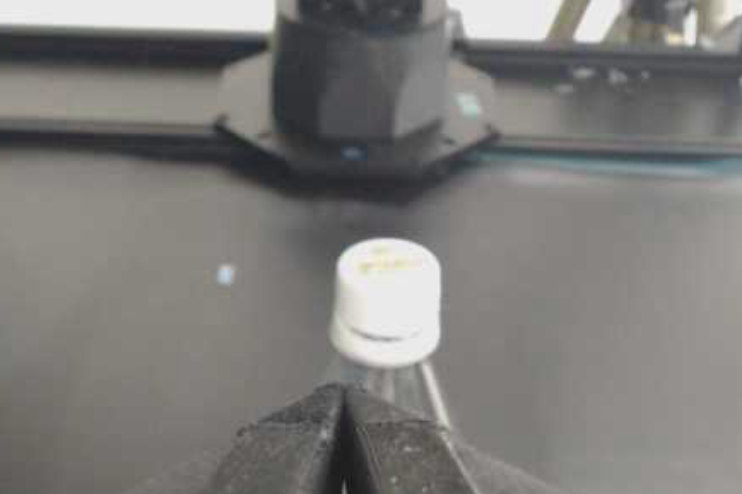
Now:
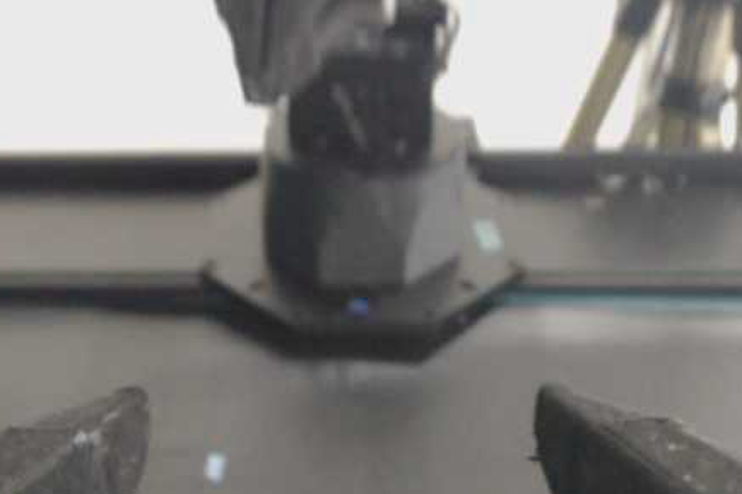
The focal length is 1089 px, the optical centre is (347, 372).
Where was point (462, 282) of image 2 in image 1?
[444, 138]
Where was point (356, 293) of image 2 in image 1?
[351, 142]
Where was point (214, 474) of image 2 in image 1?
[226, 280]
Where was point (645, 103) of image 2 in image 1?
[616, 9]
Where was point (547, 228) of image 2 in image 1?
[522, 106]
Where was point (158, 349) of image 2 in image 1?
[176, 187]
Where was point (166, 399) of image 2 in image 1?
[185, 223]
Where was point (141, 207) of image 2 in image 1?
[159, 76]
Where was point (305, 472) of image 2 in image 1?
[304, 279]
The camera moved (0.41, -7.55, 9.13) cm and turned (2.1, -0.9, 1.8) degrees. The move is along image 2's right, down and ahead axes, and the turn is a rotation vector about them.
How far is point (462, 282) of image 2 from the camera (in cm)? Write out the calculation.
Match in image 1: (444, 138)
Lens distortion: small
Without the rotation = (444, 138) rotated by (-2.1, 0.9, -1.8) degrees = (454, 176)
Disparity in y = 176 − 282 = -106 px
Pixels from centre = 176 − 372 = -196 px
Depth = (focal length × move down − pixels from centre × move ahead) / disparity = (1089 × (-7.55) − (-196) × 9.13) / (-106) = (-8221.95 − (-1789.48)) / (-106) = -6432.47 / (-106) = 60.7 cm
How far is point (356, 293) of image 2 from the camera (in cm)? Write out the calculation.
Match in image 1: (351, 142)
Lens distortion: small
Without the rotation = (351, 142) rotated by (-2.1, 0.9, -1.8) degrees = (361, 183)
Disparity in y = 183 − 293 = -110 px
Pixels from centre = 183 − 372 = -189 px
Depth = (focal length × move down − pixels from centre × move ahead) / disparity = (1089 × (-7.55) − (-189) × 9.13) / (-110) = (-8221.95 − (-1725.57)) / (-110) = -6496.38 / (-110) = 59.1 cm
